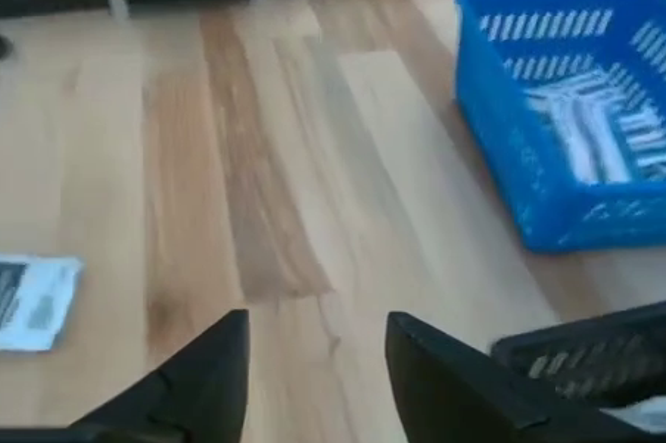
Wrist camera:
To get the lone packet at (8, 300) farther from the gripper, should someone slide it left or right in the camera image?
Left.
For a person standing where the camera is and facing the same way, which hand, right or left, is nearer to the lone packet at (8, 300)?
Left.
